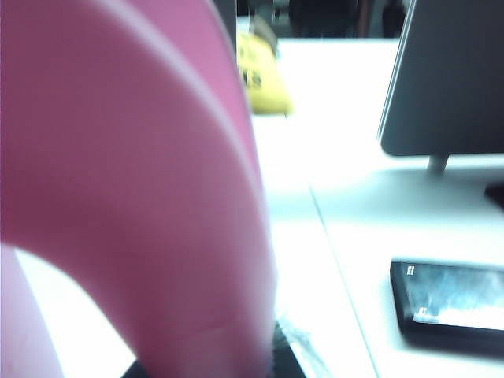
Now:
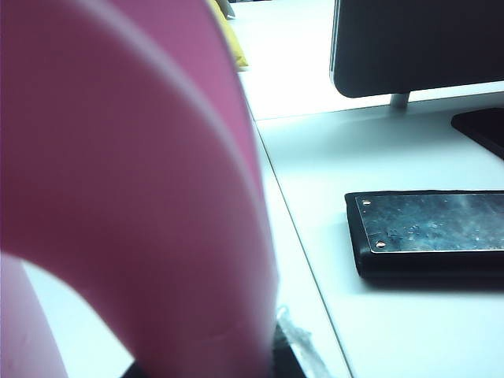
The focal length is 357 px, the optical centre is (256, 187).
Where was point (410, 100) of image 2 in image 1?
[448, 164]
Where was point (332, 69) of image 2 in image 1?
[381, 131]
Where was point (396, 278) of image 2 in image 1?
[433, 339]
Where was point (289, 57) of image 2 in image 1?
[334, 106]
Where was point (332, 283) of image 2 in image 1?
[378, 337]
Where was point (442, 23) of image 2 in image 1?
[484, 104]
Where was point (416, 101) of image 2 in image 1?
[453, 166]
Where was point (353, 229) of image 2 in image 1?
[398, 292]
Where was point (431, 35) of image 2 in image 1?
[473, 113]
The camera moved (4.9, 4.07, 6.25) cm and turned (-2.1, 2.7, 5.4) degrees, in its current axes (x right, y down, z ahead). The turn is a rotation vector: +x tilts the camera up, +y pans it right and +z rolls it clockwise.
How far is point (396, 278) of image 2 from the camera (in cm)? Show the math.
In image 1: (433, 339)
Lens distortion: small
With the camera's turn undone = (433, 339) rotated by (2.1, -2.7, -5.4) degrees = (423, 305)
Disparity in x = 423 − 396 = 27 px
Pixels from centre = 423 − 256 = 167 px
Depth = (focal length × move right − pixels from centre × move ahead) ÷ disparity = (357 × 4.9 − 167 × 6.25) ÷ 27 = (1749.3 − 1043.75) ÷ 27 = 705.55 ÷ 27 = 26.1 cm
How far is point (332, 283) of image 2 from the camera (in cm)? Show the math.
In image 1: (378, 337)
Lens distortion: small
With the camera's turn undone = (378, 337) rotated by (2.1, -2.7, -5.4) degrees = (370, 309)
Disparity in x = 370 − 332 = 38 px
Pixels from centre = 370 − 256 = 114 px
Depth = (focal length × move right − pixels from centre × move ahead) ÷ disparity = (357 × 4.9 − 114 × 6.25) ÷ 38 = (1749.3 − 712.5) ÷ 38 = 1036.8 ÷ 38 = 27.3 cm
